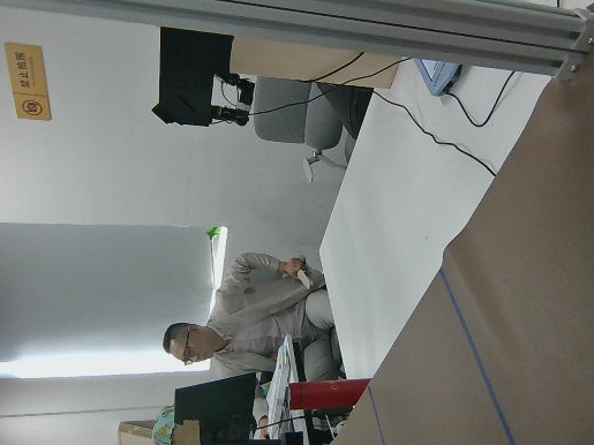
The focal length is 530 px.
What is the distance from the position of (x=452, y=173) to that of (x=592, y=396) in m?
0.538

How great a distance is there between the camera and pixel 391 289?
125.4 centimetres

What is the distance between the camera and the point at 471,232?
2.647 ft

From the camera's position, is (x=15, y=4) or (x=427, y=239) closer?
(x=15, y=4)

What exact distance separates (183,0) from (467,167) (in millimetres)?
661

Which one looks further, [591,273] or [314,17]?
[591,273]

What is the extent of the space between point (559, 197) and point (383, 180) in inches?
29.31

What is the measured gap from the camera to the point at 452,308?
84.4cm

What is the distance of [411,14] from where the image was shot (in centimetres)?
49.5

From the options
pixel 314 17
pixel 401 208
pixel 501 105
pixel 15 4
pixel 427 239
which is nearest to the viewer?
pixel 15 4

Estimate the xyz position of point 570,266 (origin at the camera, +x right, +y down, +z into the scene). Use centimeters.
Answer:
(30.2, 4.9, 57.7)

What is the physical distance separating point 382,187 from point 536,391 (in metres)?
0.767

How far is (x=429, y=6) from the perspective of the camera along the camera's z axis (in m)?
0.493

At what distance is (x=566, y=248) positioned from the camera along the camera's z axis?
1.913 ft

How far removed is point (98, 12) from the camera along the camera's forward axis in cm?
43.3

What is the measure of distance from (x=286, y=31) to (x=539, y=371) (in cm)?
48.4

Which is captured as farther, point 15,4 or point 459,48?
point 459,48

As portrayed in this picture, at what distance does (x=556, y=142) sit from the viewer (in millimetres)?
597

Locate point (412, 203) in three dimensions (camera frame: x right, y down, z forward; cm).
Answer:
(25.5, -4.2, 116.6)

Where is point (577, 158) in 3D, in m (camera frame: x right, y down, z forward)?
(0.307, -0.070, 0.571)

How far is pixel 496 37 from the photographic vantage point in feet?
1.722

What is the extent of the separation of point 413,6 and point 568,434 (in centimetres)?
48.7

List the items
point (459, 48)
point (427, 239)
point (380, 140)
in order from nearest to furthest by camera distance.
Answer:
1. point (459, 48)
2. point (427, 239)
3. point (380, 140)
